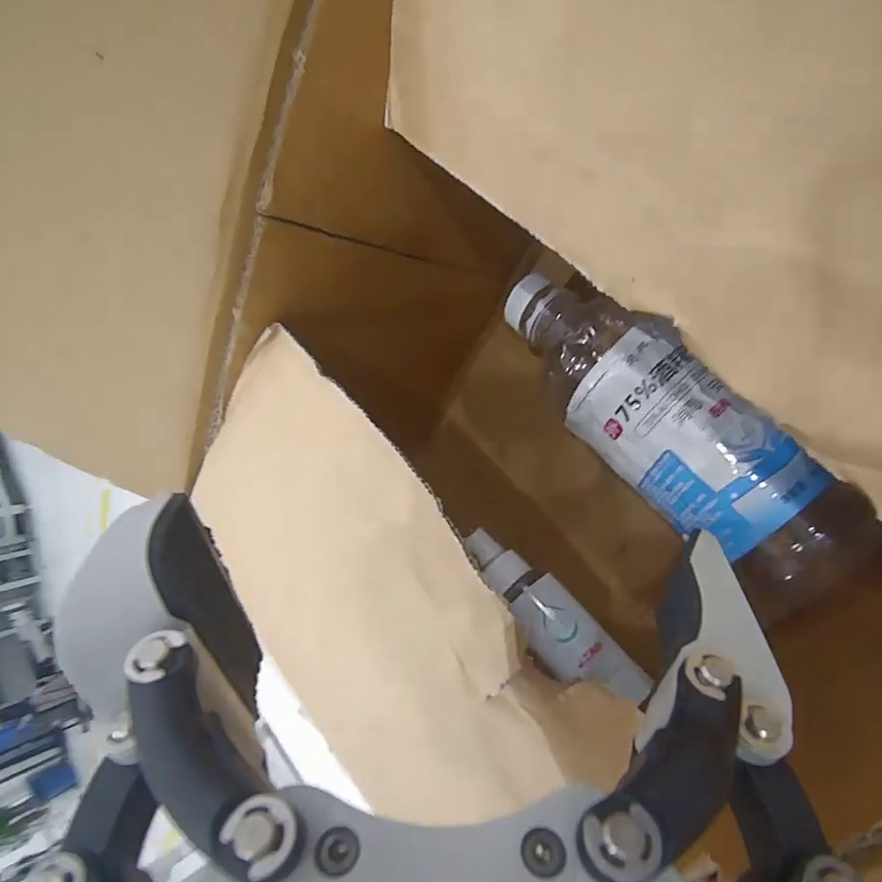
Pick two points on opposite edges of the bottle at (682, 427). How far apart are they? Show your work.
True size ≈ 18.3 cm
Edge pixels: (530, 274), (836, 583)
Size in the image = sqrt((836 - 530)^2 + (583 - 274)^2) = 435 px
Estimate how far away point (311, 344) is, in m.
0.22
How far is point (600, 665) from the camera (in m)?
0.24
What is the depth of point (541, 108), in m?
0.12
